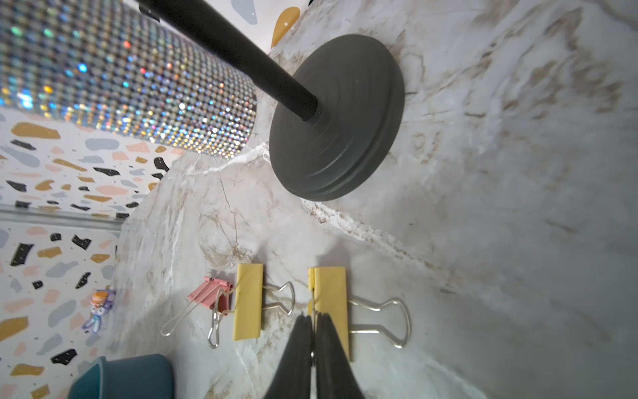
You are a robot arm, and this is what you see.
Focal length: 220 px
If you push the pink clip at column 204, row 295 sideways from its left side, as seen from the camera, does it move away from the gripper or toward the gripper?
toward the gripper

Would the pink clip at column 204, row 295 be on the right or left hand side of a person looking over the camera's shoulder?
left

